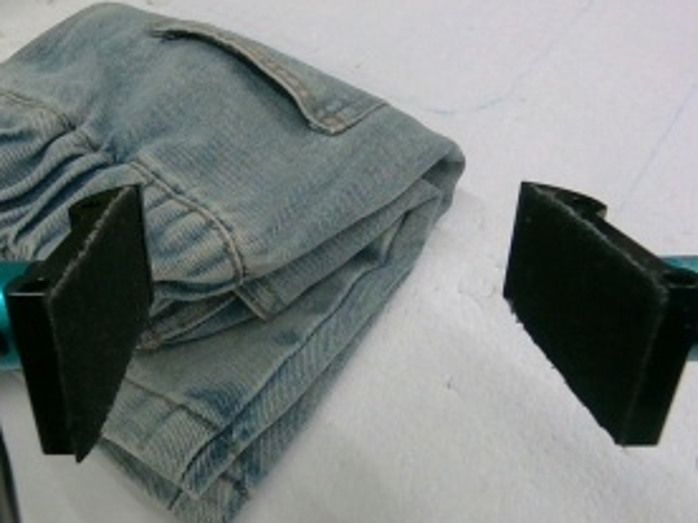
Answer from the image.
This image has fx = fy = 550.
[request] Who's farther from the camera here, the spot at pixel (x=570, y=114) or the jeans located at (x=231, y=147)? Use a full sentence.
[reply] Looking at the spot at pixel (x=570, y=114) and the jeans located at (x=231, y=147), the one further back is the spot at pixel (x=570, y=114).
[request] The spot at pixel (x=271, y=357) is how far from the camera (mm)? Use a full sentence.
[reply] In camera coordinates, the spot at pixel (x=271, y=357) has a depth of 169 mm.
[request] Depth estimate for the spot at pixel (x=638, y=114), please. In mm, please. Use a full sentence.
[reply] The spot at pixel (x=638, y=114) has a depth from the camera of 279 mm.
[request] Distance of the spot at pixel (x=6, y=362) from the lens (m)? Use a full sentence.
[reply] The spot at pixel (x=6, y=362) sits 0.075 m from the camera.
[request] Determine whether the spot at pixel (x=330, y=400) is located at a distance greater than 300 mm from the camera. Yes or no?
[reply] No.
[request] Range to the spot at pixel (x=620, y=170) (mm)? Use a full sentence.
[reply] In camera coordinates, the spot at pixel (x=620, y=170) has a depth of 254 mm.
